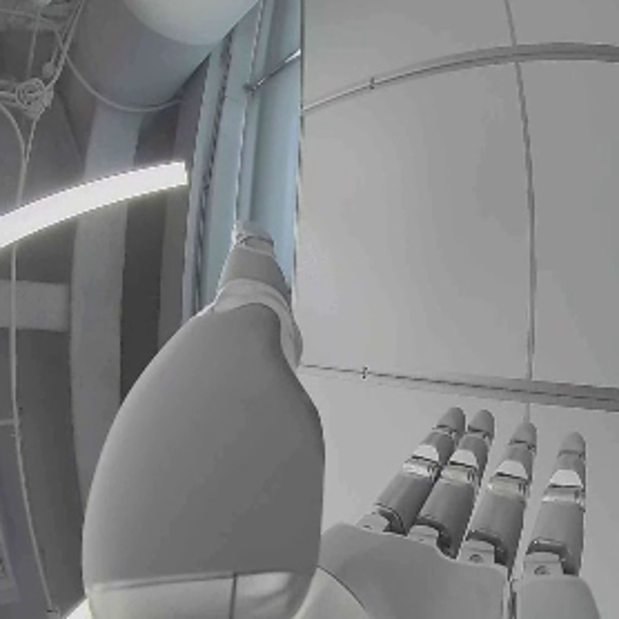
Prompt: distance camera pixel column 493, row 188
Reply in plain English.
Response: 725 mm, roughly.

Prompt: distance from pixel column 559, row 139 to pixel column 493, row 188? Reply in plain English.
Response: My estimate is 231 mm.

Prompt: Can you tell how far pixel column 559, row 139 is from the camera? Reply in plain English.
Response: Around 601 mm.

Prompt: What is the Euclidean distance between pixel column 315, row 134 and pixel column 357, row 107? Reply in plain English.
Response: Around 190 mm.

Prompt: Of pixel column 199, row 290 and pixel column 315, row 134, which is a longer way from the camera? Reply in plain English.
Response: Pixel column 199, row 290 is further away.

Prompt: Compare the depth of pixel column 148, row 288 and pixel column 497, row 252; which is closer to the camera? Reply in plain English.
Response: Pixel column 497, row 252 sits closer.

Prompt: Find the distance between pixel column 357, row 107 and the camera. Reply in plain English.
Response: About 998 mm from the camera.

